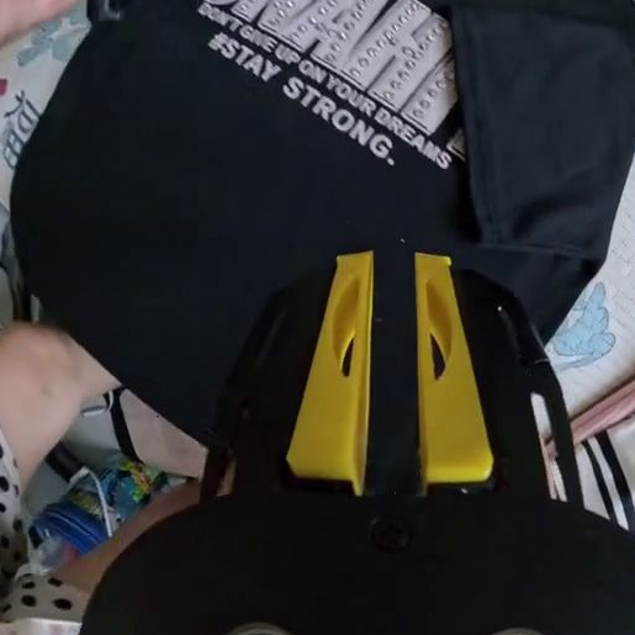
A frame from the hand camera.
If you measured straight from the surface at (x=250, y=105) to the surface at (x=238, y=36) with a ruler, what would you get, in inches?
They're about 2.7 in apart.
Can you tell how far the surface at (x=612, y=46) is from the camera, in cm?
I'd estimate 17.4 cm.
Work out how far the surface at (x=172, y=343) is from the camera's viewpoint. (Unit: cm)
Roughly 30.6 cm from the viewpoint.
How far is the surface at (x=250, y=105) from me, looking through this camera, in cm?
Close to 24.3 cm.
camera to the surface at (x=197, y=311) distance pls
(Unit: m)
Approximately 0.294 m.
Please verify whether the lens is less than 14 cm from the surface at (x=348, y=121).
no
